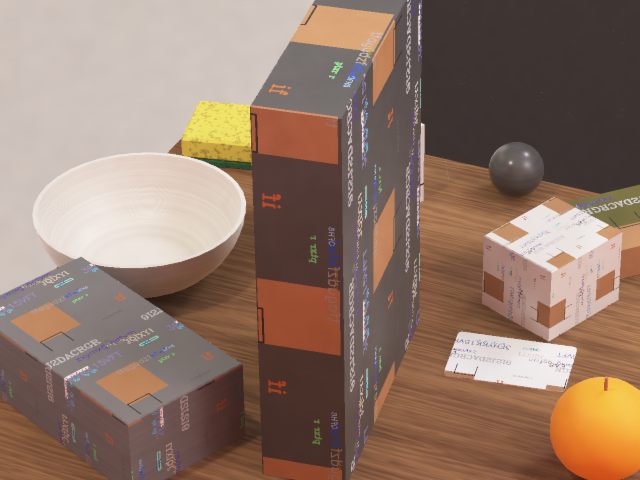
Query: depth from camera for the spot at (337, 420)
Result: 1.65 m.
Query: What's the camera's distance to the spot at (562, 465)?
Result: 1.70 m.
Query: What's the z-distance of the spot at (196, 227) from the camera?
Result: 1.93 m.
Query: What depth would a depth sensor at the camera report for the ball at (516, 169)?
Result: 1.95 m.
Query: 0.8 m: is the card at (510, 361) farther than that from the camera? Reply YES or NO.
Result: YES.
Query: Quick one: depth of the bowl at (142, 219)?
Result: 1.94 m.
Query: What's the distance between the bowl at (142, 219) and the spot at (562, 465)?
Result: 0.42 m.
